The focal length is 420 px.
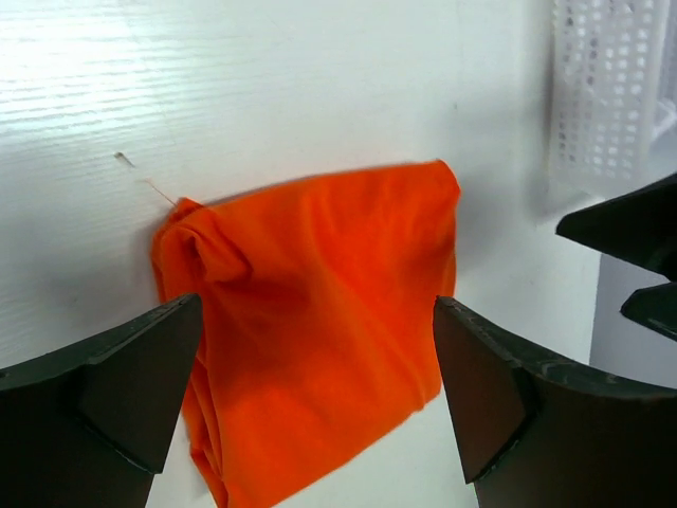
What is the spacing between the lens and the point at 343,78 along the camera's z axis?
0.27 m

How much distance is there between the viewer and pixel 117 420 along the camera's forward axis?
0.308 ft

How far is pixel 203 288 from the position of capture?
0.21 m

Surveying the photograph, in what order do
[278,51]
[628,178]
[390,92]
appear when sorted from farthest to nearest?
[628,178] > [390,92] > [278,51]

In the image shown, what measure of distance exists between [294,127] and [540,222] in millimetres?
340

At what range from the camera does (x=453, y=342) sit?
0.12m

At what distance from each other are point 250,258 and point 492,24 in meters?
0.30

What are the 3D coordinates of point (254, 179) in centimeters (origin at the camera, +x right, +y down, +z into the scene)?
(-4.6, -4.8, 25.3)

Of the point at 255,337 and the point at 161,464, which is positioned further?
the point at 255,337

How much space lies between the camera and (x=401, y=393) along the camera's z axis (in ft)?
0.98

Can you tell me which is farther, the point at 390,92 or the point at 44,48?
the point at 390,92

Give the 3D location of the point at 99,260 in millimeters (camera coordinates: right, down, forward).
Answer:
(-118, 1, 212)

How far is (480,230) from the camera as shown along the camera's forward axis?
0.41 metres

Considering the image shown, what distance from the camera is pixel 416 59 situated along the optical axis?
12.16 inches

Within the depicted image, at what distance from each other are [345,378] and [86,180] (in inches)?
7.11

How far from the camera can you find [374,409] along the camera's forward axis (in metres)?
0.28

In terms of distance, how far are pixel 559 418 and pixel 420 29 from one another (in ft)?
1.01

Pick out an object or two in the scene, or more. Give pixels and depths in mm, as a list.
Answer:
- orange t-shirt [317, 307]: 239 mm
- basket [603, 95]: 372 mm
